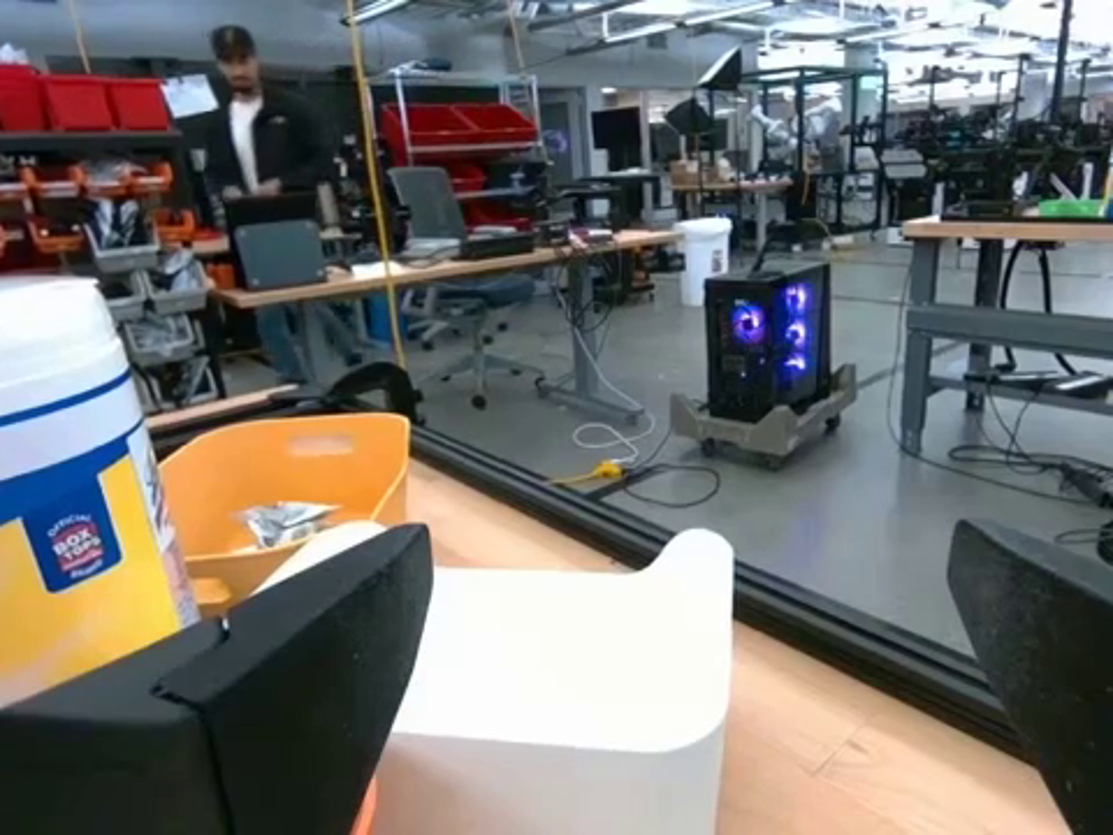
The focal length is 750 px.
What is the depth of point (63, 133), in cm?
217.7
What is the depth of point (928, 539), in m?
2.142
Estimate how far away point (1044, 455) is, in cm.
257.6
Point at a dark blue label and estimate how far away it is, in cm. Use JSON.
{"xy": [68, 525], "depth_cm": 16.6}
